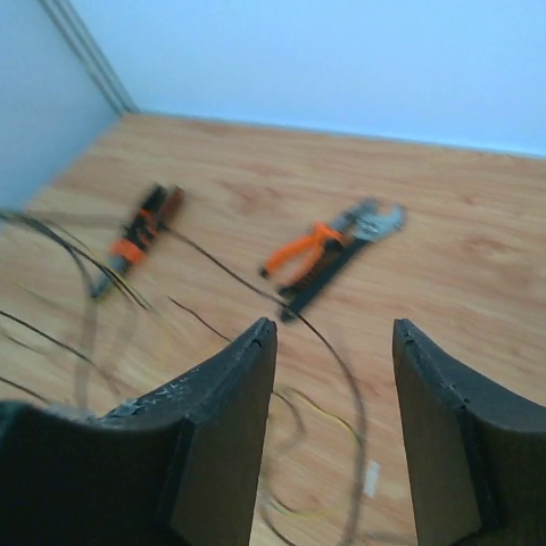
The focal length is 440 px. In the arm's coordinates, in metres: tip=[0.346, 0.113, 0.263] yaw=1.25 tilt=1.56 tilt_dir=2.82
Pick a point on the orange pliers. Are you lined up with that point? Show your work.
Orange pliers: pixel (323, 243)
Going straight down, the gripper lands at: (399, 501)
Gap right in the picture ≈ -0.058 m
Gap up in the picture ≈ 0.261 m
Picture right, in the arm's axes = (cos(yaw), sin(yaw)) = (cos(1.25), sin(1.25)) = (0.315, 0.949)
Picture up, in the arm's axes = (-sin(yaw), cos(yaw)) = (-0.949, 0.315)
Move = gap right · picture right + gap up · picture up = -0.058 · (0.315, 0.949) + 0.261 · (-0.949, 0.315) = (-0.266, 0.027) m
New position = tip + move = (0.346, 0.113) + (-0.266, 0.027) = (0.080, 0.140) m
Length of the move = √((-0.266)² + 0.027²) = 0.267 m
Lined up (within 0.02 m)? 0.267 ≥ 0.02, so no
